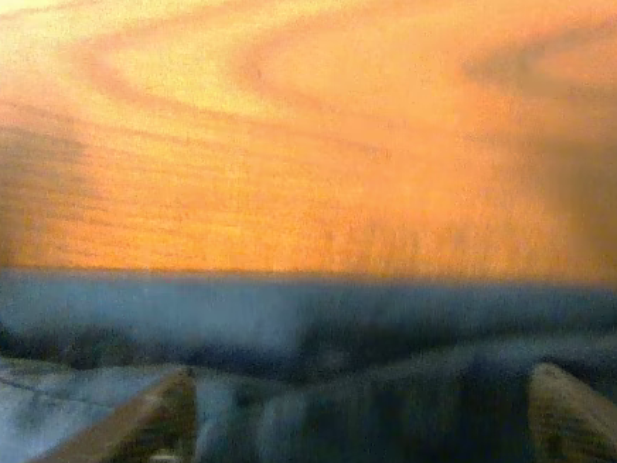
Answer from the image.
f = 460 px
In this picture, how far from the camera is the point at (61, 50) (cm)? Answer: 26.0
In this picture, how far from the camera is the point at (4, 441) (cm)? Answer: 15.5
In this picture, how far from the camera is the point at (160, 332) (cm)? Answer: 15.9
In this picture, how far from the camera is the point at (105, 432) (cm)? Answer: 7.0
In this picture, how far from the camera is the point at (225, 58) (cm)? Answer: 21.8
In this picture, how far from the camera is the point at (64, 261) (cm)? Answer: 18.7
